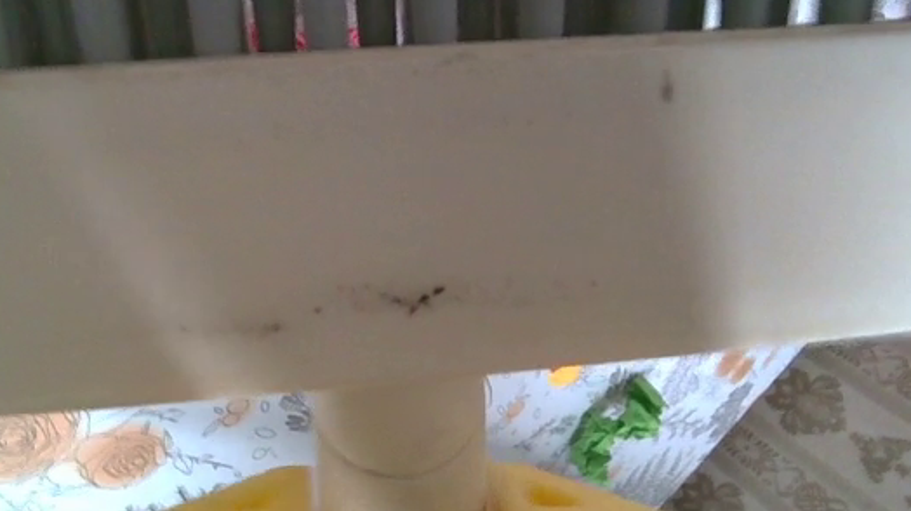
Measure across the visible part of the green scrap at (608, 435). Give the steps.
Actual size ≈ 7.0 cm
Edge pixels: (577, 467), (655, 389)
Apparent size = √((655 - 577)² + (467 - 389)²) = 110 px
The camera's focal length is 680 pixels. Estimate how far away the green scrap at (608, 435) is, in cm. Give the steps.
Depth = focal length × actual size / apparent size = 680 × 7.0 / 110 = 43.3 cm
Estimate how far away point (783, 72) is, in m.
0.06
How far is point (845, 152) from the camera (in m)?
0.06
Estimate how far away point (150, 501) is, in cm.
25.3
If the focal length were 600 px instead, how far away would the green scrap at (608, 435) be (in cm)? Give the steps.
Depth = focal length × actual size / apparent size = 600 × 7.0 / 110 = 38.2 cm
